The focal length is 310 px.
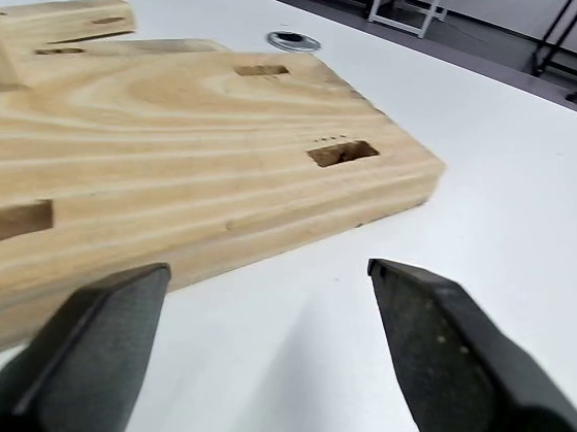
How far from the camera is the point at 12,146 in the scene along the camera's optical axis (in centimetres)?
12.4

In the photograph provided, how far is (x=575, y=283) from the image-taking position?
0.166 m

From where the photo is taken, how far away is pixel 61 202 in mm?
110

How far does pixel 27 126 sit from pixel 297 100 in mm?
139

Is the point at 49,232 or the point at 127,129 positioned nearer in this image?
the point at 49,232

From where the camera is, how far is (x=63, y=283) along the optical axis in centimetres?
9.5

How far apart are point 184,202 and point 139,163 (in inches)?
1.16

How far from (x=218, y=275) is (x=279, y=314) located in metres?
0.032

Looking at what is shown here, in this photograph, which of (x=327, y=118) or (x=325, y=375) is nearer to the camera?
(x=325, y=375)

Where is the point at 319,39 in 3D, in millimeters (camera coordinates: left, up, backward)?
(-33, 192, -356)

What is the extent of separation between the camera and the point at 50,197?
11.1 cm

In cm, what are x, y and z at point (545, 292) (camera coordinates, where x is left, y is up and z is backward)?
(-12.8, -3.8, -15.8)

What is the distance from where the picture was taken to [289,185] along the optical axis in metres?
0.140

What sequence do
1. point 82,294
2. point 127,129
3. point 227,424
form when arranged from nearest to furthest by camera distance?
point 82,294 → point 227,424 → point 127,129

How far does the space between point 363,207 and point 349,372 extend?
0.079 meters

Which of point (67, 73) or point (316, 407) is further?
point (67, 73)

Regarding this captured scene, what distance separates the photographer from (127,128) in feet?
0.478

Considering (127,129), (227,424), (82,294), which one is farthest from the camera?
(127,129)

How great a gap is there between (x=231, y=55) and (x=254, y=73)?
0.075 ft

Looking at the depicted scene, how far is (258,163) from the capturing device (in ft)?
0.481

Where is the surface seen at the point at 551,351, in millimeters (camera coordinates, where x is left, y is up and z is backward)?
(-115, -59, -136)

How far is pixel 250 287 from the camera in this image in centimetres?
13.4

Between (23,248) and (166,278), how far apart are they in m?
0.048
